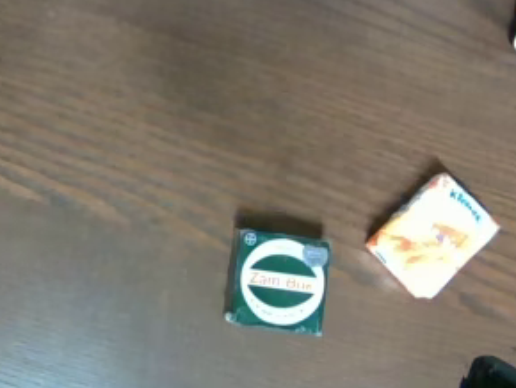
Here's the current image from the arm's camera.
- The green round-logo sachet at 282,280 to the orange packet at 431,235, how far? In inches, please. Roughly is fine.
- 4 in.
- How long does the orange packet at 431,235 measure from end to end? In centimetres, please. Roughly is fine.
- 8 cm.
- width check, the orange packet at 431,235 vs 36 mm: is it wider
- Yep.
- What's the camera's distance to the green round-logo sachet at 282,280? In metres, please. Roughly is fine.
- 0.38 m.
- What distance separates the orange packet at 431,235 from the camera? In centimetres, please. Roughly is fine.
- 39 cm.
